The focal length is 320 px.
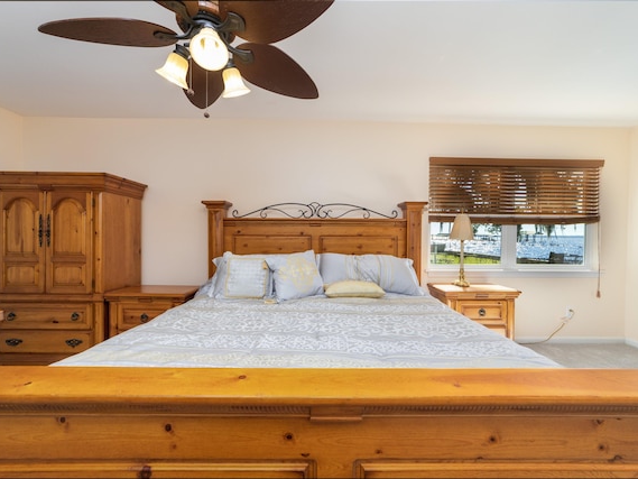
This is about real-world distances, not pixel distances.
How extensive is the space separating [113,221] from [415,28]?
2.74m

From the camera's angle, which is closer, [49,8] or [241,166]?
[49,8]

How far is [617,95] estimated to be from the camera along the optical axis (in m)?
2.33

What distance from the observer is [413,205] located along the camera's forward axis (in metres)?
3.09

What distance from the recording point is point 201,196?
129 inches

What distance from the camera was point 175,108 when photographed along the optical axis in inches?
117

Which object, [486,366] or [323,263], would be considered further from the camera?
[323,263]

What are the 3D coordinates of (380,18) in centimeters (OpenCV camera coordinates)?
(34, -120, 175)

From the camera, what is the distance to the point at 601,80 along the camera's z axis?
2.26m

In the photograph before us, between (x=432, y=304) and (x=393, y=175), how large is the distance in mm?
1497

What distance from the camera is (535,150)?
3.34 metres

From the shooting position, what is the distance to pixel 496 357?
4.29 ft

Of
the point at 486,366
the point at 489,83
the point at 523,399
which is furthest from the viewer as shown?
the point at 489,83

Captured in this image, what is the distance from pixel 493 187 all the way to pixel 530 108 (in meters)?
0.79

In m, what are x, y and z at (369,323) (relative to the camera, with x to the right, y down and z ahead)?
(0.29, 0.48, 1.83)

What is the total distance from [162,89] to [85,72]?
497 mm

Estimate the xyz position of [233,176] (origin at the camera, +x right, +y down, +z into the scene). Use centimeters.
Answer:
(-87, -64, 328)

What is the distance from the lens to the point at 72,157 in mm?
3247

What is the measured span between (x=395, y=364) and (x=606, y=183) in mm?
2078

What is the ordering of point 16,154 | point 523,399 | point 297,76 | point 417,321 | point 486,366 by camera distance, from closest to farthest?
point 523,399, point 486,366, point 297,76, point 417,321, point 16,154

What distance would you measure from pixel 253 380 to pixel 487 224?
130 inches

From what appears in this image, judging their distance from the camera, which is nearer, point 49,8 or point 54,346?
point 49,8

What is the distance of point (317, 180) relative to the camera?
3.29 m
